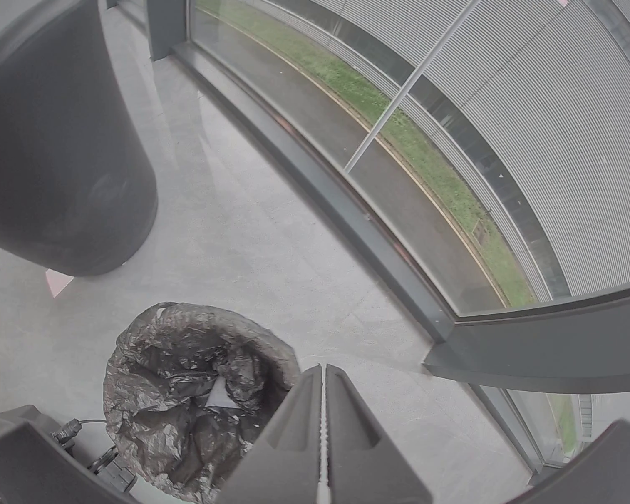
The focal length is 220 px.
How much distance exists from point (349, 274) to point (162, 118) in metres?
0.702

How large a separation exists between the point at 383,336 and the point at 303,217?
1.163 feet

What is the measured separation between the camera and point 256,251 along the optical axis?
0.473 m

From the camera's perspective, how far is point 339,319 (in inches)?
19.07

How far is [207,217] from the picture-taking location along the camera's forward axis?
0.463m

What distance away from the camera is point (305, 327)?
0.462 meters

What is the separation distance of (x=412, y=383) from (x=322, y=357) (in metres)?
0.269

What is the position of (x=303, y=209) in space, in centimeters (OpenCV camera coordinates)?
(-2.9, -10.5, 53.2)

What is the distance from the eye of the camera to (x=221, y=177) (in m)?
0.499

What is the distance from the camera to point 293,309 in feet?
1.524

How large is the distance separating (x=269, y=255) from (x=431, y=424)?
0.664m

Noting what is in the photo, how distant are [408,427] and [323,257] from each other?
0.521 metres

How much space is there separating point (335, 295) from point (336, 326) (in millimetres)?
72

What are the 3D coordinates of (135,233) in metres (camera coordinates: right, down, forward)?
(-0.364, -0.037, 0.360)

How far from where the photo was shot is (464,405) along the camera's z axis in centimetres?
52.1

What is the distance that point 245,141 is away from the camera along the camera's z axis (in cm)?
54.5

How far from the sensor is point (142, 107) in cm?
48.9

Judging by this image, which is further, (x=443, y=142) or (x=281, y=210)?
(x=281, y=210)

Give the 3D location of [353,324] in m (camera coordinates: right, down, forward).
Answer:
(0.091, 0.171, 0.490)
